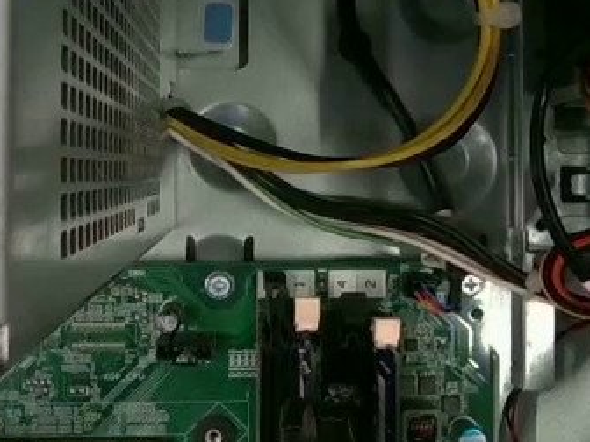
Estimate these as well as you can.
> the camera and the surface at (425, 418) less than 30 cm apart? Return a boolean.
true
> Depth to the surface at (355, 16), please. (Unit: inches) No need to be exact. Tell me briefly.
The surface at (355, 16) appears at a camera distance of 8 in.
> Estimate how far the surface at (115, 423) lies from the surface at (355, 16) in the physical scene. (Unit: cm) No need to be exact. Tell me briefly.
The distance separating the surface at (355, 16) and the surface at (115, 423) is roughly 14 cm.
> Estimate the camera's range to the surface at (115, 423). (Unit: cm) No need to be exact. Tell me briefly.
The camera is separated from the surface at (115, 423) by 20 cm.
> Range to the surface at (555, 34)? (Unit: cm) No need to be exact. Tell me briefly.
The z-distance from the camera to the surface at (555, 34) is 20 cm.
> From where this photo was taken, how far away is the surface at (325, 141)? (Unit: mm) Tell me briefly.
The depth of the surface at (325, 141) is 211 mm.
